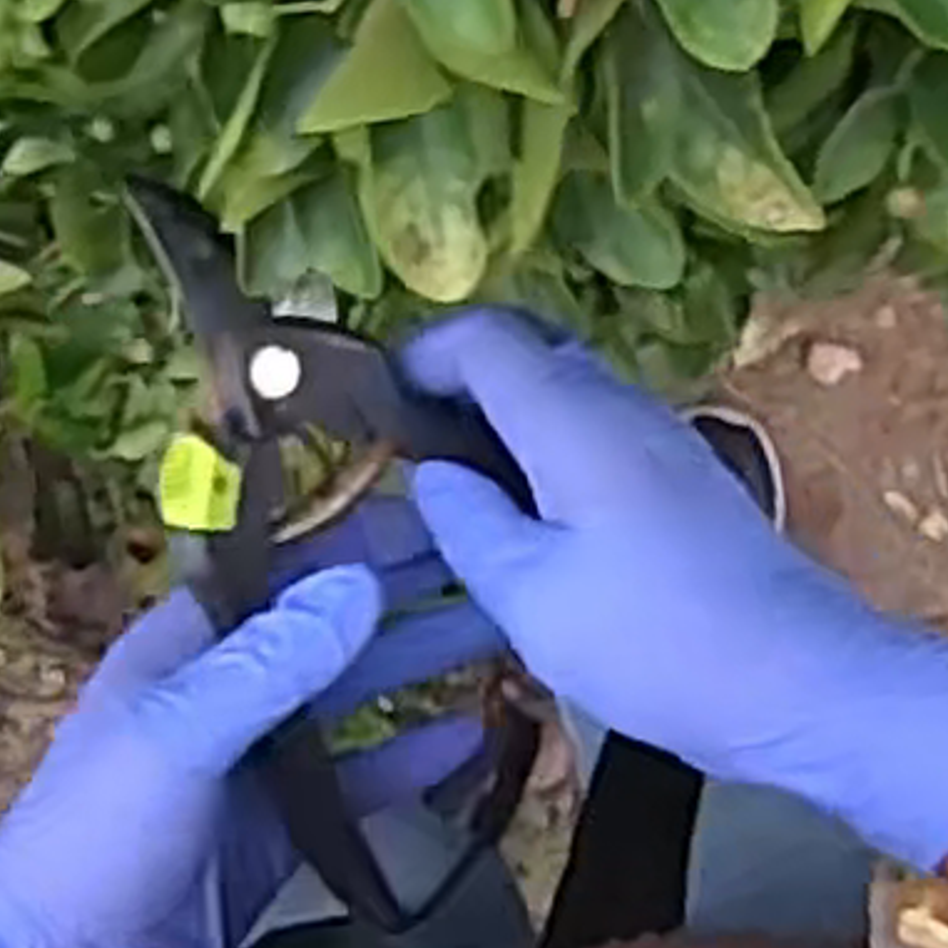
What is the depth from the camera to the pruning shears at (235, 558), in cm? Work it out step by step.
Edge pixels: (131, 178), (434, 911)
Physical size across the view ≈ 19.1 cm
Size in pixels = √((434 − 131)² + (911 − 178)²) = 793 px
Focal length ≈ 1870 px
Distance = focal length × physical size / size in pixels = 1870 × 19.1 / 793 = 45.0 cm
